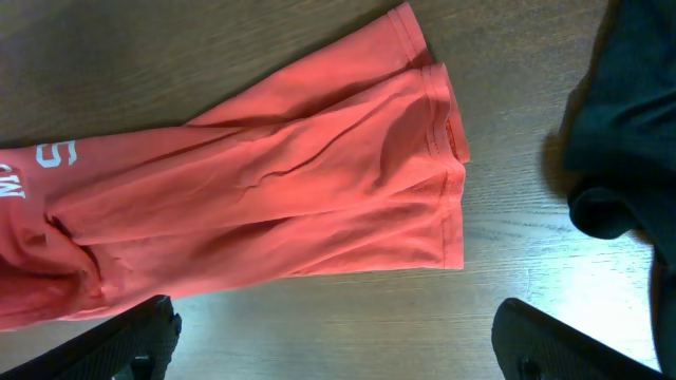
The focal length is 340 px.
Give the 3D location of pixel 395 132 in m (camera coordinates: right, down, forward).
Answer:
(0.043, -0.040, 0.246)

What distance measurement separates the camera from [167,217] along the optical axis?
31.9cm

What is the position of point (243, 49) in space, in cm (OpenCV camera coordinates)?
(-7.3, -11.2, 27.4)

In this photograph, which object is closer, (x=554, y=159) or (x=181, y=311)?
(x=554, y=159)

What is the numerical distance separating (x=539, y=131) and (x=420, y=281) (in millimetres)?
152

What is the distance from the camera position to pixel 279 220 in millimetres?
298

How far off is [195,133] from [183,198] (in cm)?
6.1

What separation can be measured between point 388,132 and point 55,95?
332 millimetres

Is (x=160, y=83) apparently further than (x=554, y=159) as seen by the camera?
Yes

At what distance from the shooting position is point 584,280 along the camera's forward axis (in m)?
0.264

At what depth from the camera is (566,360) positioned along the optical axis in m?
0.067

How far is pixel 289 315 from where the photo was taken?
35.0 cm

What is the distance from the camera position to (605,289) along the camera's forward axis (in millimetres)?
262

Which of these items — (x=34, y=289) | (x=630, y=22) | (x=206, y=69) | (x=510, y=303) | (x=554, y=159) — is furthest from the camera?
(x=34, y=289)

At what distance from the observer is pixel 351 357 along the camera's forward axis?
1.136 ft

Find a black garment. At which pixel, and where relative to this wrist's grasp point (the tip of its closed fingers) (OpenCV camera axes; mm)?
(633, 106), offset (184, -86, 114)

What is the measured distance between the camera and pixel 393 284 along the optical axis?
0.308 m

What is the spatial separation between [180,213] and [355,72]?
0.201 m
